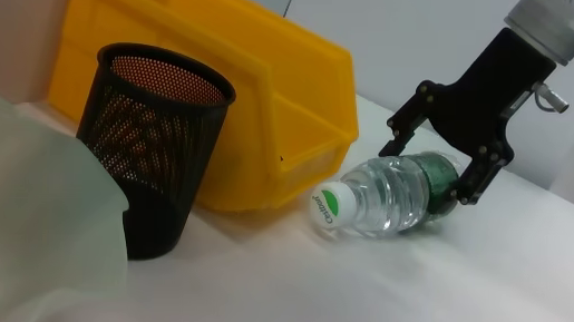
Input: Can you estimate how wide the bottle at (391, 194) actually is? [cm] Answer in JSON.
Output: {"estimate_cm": 6.0}
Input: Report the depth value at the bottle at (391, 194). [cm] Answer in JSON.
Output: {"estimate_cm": 52.0}
